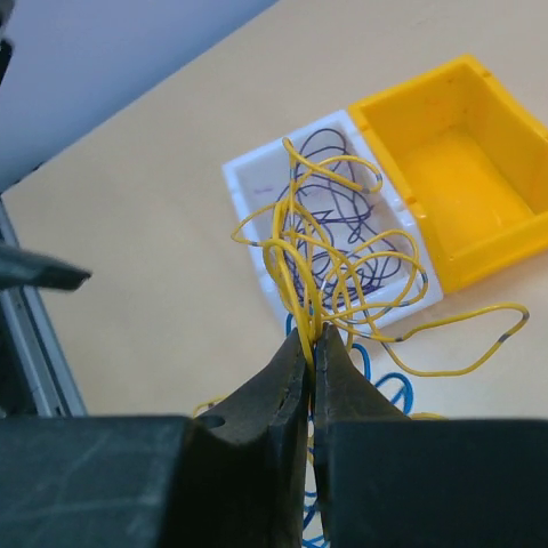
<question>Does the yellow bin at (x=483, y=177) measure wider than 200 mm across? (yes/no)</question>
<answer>no</answer>
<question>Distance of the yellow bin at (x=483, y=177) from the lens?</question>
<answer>around 41.6 cm</answer>
